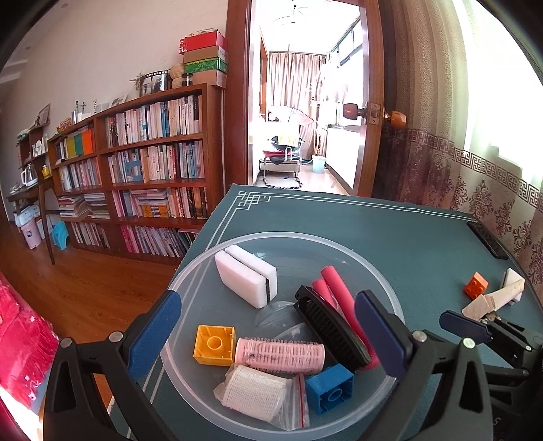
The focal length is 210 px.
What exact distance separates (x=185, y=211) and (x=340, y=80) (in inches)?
89.51

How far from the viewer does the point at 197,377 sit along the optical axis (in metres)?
0.127

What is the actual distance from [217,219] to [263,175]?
2.913 metres

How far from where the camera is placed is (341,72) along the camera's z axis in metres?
1.856

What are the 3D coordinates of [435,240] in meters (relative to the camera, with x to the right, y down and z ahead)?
(0.338, 0.017, 0.321)

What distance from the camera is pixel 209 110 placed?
0.850 metres

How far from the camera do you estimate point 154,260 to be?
1343mm

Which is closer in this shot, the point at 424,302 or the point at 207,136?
the point at 424,302

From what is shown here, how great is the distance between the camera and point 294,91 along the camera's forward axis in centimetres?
374.5

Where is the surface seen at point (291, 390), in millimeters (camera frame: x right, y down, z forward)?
(17, 116, 120)

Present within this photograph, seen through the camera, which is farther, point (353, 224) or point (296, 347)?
point (353, 224)

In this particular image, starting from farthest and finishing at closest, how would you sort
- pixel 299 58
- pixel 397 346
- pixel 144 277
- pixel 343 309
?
pixel 299 58 > pixel 144 277 > pixel 343 309 > pixel 397 346

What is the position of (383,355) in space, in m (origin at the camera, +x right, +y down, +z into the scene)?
(0.050, 0.053, 0.069)

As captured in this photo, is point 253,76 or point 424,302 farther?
point 253,76

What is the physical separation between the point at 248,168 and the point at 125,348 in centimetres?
125.9

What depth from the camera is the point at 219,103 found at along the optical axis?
95.9 centimetres

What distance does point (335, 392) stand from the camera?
114 mm

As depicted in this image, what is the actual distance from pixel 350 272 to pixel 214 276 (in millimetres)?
154

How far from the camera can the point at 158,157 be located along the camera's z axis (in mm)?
1022

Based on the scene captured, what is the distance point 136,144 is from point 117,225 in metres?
0.638

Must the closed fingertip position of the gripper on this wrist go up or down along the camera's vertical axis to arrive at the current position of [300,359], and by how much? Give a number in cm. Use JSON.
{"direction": "down", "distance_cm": 6.4}

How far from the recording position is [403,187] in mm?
635

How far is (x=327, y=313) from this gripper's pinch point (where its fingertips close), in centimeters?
7.4

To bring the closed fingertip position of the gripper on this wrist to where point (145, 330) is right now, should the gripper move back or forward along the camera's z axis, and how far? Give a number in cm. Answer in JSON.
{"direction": "back", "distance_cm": 6.2}

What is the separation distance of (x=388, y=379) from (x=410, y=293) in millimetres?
151

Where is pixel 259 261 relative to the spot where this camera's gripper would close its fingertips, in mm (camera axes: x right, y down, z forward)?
(-8, -6, 70)

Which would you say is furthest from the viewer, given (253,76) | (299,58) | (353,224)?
(299,58)
